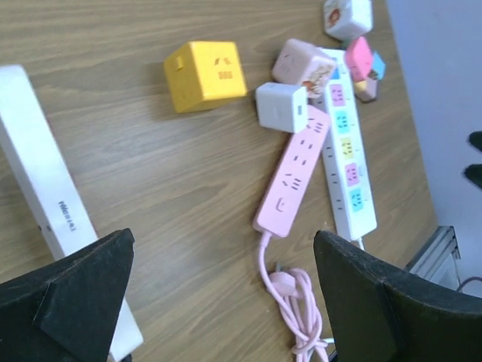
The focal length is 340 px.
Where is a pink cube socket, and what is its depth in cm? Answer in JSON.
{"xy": [358, 53], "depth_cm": 54.6}
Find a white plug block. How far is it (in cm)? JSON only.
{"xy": [348, 11], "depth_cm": 53.5}
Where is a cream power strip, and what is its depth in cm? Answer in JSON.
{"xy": [344, 159], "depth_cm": 53.2}
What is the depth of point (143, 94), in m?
0.356
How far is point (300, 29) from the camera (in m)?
0.529
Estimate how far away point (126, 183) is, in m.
0.340
